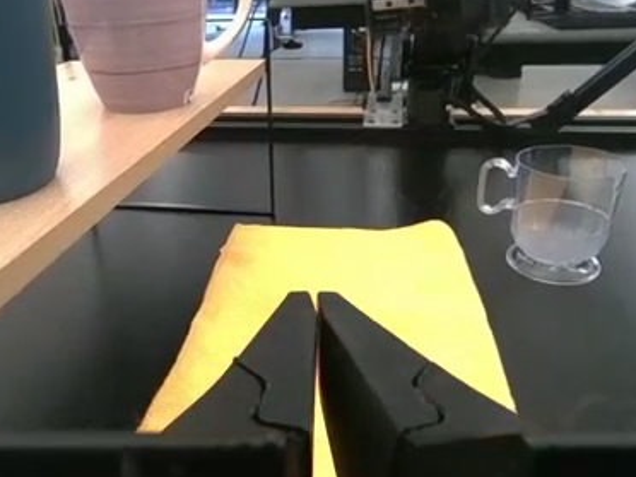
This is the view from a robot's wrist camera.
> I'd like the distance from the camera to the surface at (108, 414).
11.8in
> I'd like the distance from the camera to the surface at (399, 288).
15.9in
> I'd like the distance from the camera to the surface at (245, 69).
17.4in
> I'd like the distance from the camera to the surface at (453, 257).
17.4in
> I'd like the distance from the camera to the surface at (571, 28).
42.8in
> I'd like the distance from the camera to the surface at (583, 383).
12.8in
